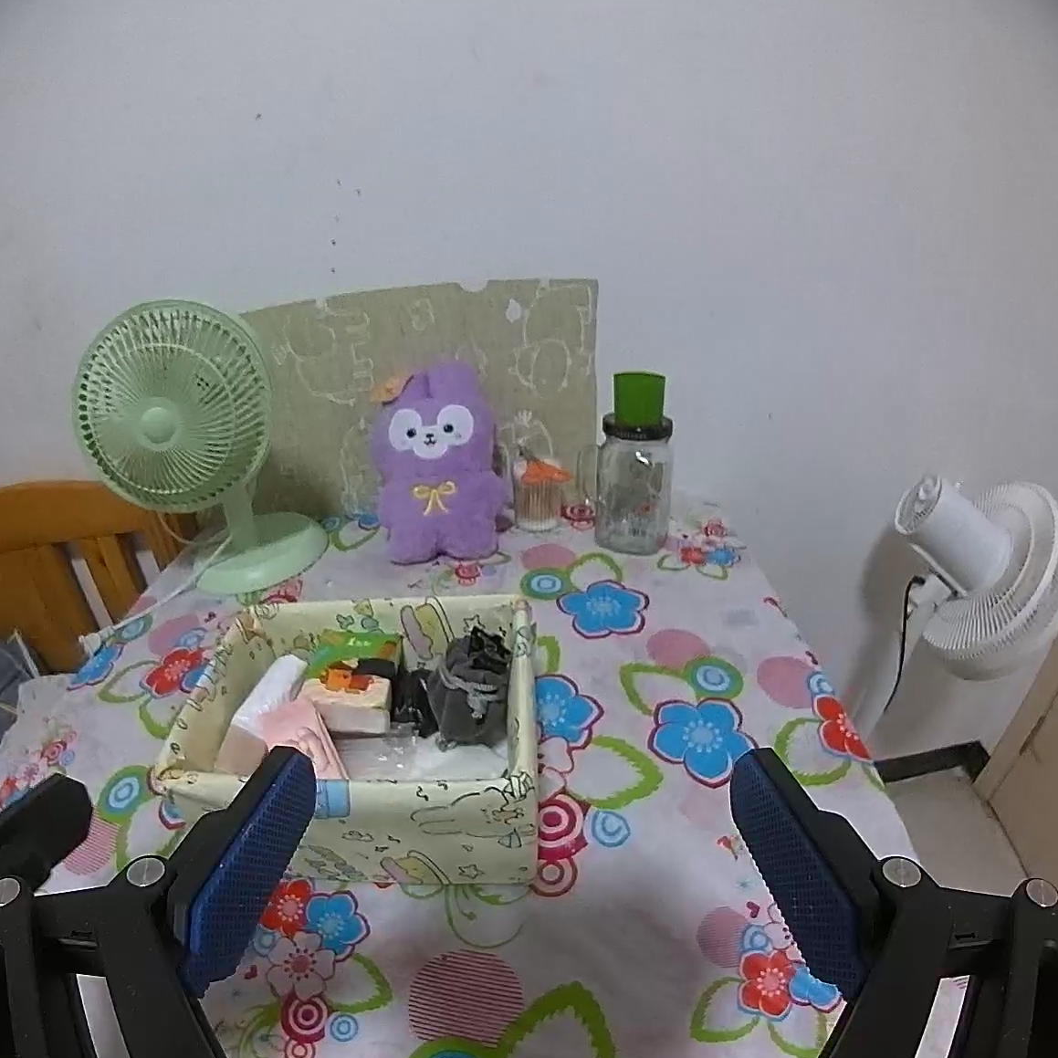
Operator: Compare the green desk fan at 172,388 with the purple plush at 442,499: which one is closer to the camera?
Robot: The green desk fan, I think.
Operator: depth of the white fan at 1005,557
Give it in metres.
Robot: 0.516 metres, roughly.
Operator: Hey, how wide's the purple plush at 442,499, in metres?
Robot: Close to 0.124 metres.
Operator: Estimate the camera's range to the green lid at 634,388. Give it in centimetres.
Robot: The camera is 50.8 centimetres from the green lid at 634,388.
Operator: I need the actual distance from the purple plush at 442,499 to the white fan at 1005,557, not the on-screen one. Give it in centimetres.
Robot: approx 69.9 centimetres
